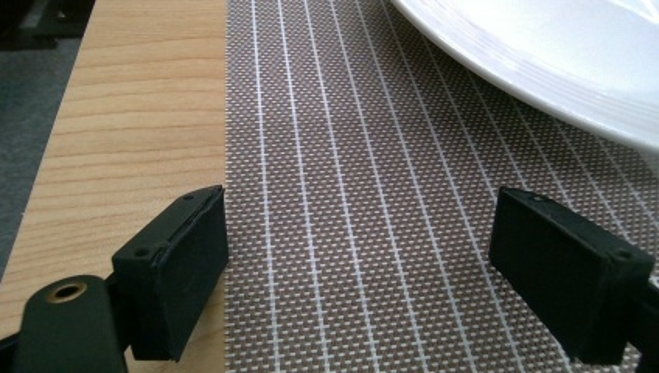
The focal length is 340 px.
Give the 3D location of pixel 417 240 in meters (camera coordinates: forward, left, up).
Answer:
(0.108, -0.028, -0.017)

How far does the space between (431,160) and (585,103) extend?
48 mm

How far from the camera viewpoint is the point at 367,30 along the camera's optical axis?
0.158 metres

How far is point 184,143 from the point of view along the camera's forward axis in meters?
0.123

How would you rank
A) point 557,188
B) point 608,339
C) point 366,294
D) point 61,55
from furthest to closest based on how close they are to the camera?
point 61,55, point 557,188, point 366,294, point 608,339

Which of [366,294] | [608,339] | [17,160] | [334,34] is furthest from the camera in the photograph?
[17,160]

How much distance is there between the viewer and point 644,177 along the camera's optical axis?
4.84 inches

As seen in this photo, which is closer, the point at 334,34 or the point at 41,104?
the point at 334,34

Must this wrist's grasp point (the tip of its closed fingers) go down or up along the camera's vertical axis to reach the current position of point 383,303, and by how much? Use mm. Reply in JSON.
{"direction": "down", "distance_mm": 27}

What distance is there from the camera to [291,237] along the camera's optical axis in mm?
107

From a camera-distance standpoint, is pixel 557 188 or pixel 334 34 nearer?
pixel 557 188

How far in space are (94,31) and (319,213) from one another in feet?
0.449

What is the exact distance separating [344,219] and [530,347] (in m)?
0.064

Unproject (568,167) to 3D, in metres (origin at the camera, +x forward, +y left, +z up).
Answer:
(0.124, -0.088, 0.007)

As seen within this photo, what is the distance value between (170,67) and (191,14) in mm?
36

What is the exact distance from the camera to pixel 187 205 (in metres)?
0.080

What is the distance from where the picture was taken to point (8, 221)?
0.826 meters

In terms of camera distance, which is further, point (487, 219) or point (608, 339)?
point (487, 219)

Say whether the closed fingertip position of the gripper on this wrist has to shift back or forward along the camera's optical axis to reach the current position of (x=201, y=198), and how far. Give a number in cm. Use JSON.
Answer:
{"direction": "back", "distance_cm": 3.0}

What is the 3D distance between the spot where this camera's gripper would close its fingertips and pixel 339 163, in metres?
0.018

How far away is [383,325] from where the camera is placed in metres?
0.095

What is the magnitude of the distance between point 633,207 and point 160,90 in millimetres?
181

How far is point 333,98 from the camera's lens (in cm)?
13.6

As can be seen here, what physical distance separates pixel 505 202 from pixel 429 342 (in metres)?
0.044

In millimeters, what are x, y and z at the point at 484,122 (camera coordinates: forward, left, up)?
(133, -61, 26)

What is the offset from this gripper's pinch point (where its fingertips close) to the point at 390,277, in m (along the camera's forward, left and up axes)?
(-0.012, -0.009, -0.020)

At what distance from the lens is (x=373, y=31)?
0.158 meters
